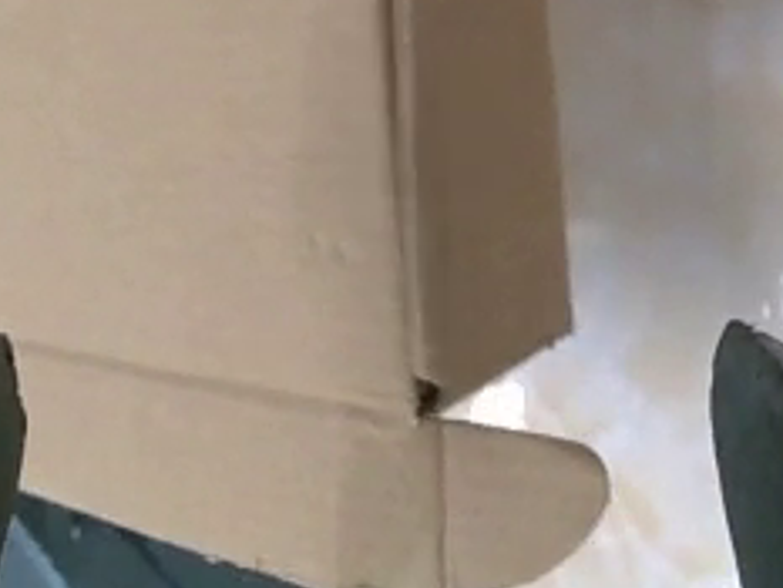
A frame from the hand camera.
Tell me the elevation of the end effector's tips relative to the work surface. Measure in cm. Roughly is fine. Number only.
10
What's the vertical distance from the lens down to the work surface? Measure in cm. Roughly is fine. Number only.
19
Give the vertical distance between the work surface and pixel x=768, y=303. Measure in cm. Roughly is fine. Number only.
0
